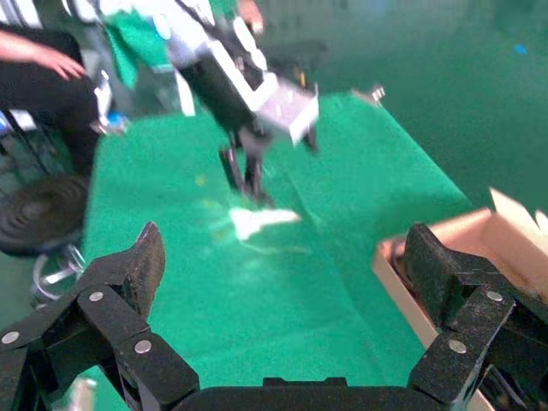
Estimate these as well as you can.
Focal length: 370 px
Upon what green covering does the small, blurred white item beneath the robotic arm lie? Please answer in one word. Cloth
Next: the surface at <290, 28> or the surface at <429, 85>, which is closer to the camera? The surface at <429, 85>
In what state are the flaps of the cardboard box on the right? Open
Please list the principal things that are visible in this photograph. The photograph shows a robotic arm, black gripper jaws, a green cloth, a white item, a cardboard box, a round dark stool and part of a seated person.
Camera distance of the surface at <462, 235>? Report lengths in inches. 20in
Which one's nearer, the surface at <172, 125> or the box located at <491, 247>? The box located at <491, 247>
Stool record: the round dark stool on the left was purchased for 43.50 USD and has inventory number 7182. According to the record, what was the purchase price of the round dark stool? The purchase price of the round dark stool was 43.50 USD.
